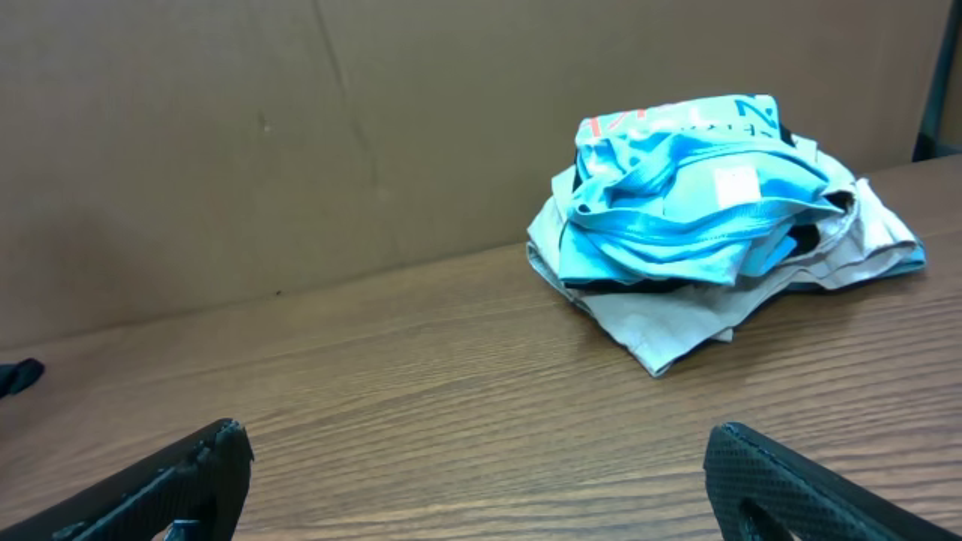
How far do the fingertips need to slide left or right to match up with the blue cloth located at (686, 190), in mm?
145 mm to the right

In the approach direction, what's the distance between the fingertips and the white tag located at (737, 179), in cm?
About 25 cm

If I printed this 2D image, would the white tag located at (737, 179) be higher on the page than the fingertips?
Yes

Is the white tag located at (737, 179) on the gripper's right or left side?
Right

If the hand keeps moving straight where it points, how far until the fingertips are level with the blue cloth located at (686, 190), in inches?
About 10 in

